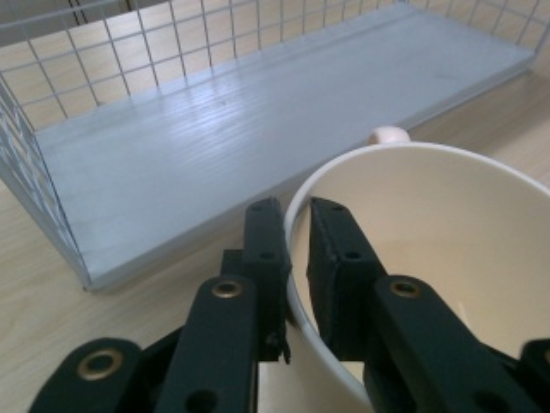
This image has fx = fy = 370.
**Question:** What is the distance between the spot at pixel x=473, y=18 and the mug at pixel x=476, y=224, measured point to point?
**Answer:** 13.7 inches

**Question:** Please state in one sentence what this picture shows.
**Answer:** A black robotic gripper holds the rim of a cream-coloured mug on a light wooden surface, beside a wire basket with a flat grey base.

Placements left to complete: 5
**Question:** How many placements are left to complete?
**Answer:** There are 5 placements left to complete.

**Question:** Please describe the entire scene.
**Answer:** Two black gripper fingers with brass-coloured fittings extend from the bottom of the view and straddle the rim of a cream-coloured mug. Behind the mug is a rectangular wire basket with a flat, greyish base. Both items rest on a light wood-grain surface.

**Question:** Which is the far one, the mug at pixel x=476, y=224 or the spot at pixel x=543, y=26?
**Answer:** the spot at pixel x=543, y=26

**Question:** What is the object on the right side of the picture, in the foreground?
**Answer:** A cream-coloured mug

